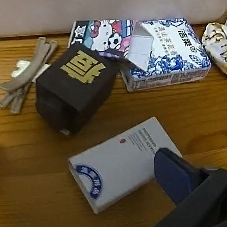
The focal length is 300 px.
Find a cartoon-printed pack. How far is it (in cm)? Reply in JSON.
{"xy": [102, 35], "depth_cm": 18.6}
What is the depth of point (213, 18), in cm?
24.1
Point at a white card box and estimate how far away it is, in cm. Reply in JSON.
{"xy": [120, 165], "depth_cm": 16.1}
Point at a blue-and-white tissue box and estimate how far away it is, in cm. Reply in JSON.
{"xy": [166, 56], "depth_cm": 20.0}
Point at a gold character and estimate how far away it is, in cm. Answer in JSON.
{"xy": [82, 67], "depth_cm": 17.6}
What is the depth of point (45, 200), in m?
0.160
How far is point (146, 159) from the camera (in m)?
0.164
